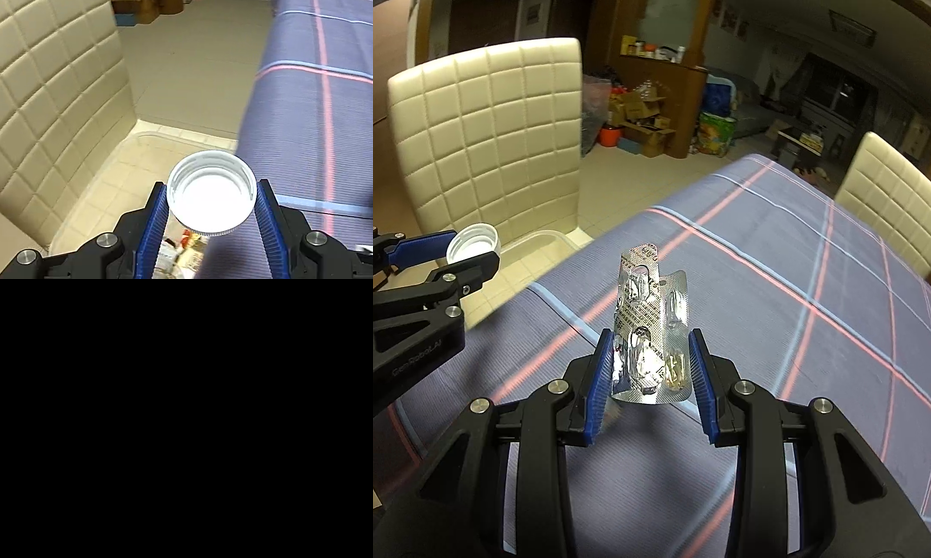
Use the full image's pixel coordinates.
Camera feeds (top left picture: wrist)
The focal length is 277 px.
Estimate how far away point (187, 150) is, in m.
0.421
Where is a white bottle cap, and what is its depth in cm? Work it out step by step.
Pixel: (210, 200)
Opposite edges: (178, 221), (245, 162)
Apparent size = sqrt((245 - 178)**2 + (221 - 162)**2) = 89 px
Actual size ~ 4.1 cm
Depth = focal length * actual size / apparent size = 277 * 4.1 / 89 = 12.8 cm
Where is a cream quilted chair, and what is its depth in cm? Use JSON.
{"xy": [4, 64], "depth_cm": 29.8}
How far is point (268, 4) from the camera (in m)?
2.398
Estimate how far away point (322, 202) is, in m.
0.172
